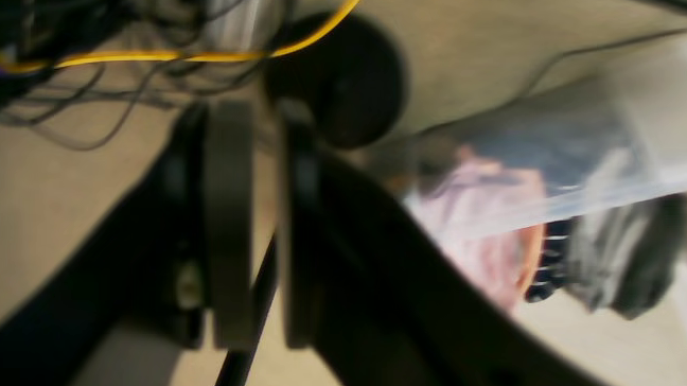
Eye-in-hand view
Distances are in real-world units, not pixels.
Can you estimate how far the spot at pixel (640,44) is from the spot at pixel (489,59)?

roughly 120 millimeters

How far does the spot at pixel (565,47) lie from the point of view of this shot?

roughly 533 millimeters

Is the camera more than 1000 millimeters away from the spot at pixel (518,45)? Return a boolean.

false

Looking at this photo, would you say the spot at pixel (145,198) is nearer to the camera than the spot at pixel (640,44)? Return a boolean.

true

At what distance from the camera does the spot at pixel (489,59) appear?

roughly 544 millimeters

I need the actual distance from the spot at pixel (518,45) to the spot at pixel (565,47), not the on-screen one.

roughly 38 millimeters

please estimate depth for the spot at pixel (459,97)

roughly 565 millimeters

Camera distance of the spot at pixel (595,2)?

roughly 513 millimeters

